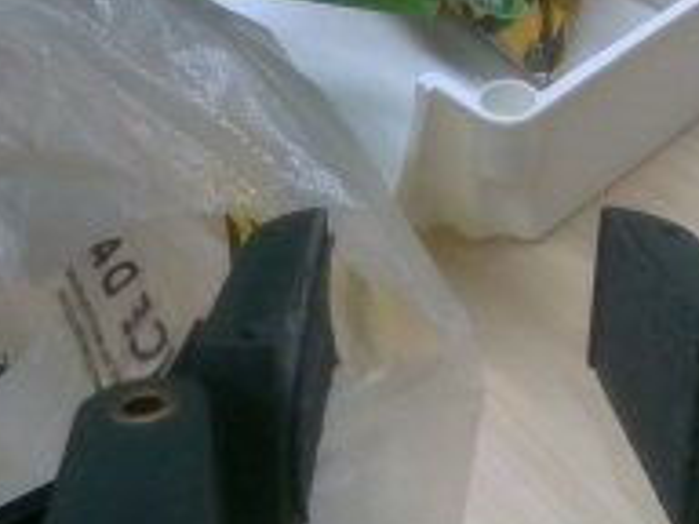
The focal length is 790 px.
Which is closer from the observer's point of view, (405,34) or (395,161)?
(395,161)

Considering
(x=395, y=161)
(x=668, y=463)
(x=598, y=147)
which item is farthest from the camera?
(x=395, y=161)

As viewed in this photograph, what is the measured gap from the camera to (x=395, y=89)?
350 millimetres

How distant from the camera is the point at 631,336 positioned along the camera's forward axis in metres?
0.088

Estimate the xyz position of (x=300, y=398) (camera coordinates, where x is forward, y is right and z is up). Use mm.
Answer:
(81, -5, -14)

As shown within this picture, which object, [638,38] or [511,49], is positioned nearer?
[638,38]

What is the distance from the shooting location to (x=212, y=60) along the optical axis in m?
0.162

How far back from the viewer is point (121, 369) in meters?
0.276

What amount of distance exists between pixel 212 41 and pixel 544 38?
0.197 metres

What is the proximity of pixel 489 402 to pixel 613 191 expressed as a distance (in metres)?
0.101

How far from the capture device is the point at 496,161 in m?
0.230

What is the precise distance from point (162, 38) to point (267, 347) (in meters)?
0.109

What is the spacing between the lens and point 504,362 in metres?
0.257

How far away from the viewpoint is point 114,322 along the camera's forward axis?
28.9 cm

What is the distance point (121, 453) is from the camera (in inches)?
2.57

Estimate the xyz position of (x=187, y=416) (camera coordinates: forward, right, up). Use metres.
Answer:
(0.069, -0.014, -0.013)

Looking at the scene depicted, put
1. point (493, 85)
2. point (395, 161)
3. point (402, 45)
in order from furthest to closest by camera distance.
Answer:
point (402, 45), point (395, 161), point (493, 85)

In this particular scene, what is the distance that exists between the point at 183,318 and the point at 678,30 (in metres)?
0.193

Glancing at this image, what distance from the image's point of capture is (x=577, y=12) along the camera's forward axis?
0.339 metres

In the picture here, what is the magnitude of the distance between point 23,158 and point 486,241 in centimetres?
17.3

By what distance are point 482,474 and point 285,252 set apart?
0.531 feet

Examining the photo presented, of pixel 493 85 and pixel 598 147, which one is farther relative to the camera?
pixel 598 147

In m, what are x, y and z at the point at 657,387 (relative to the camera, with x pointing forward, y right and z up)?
(0.082, 0.032, -0.013)
